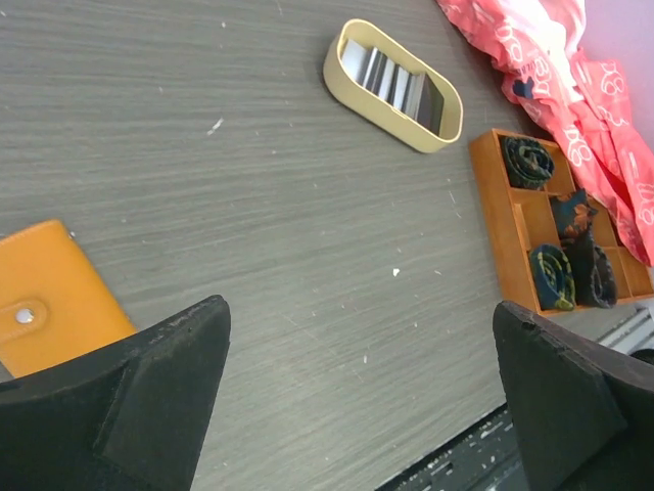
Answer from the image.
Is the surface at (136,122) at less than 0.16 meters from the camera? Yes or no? no
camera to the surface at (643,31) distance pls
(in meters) 0.691
